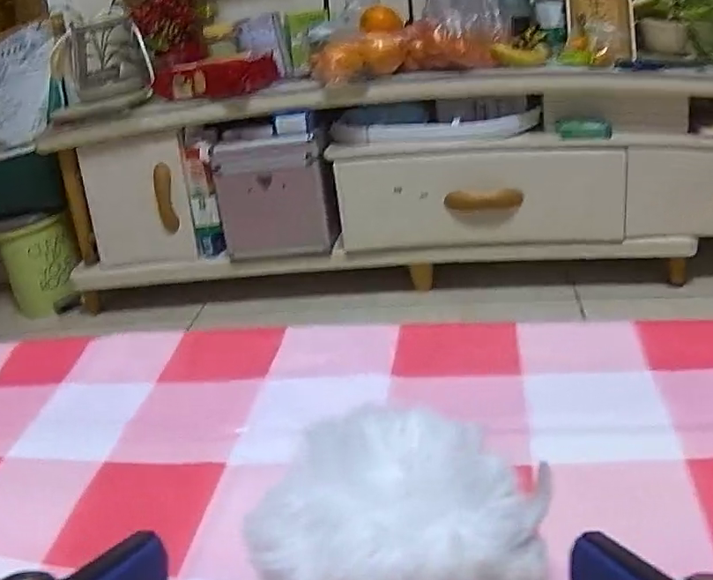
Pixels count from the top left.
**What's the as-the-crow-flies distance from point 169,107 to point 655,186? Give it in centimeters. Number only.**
86.1

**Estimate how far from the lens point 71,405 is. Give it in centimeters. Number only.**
26.5

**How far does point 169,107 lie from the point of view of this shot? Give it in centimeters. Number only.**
112.9

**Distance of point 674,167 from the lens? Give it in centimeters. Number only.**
102.7

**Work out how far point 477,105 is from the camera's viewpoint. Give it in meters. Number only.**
1.122

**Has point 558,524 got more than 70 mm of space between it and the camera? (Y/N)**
Y

